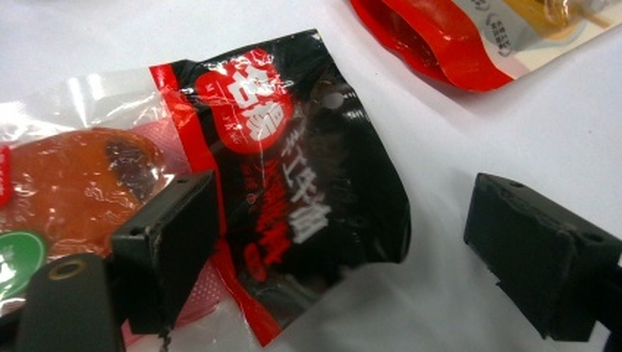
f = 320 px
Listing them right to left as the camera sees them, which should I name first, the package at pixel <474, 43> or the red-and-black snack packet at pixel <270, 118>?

The package

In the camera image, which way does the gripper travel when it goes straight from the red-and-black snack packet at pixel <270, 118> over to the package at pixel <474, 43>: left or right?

Right

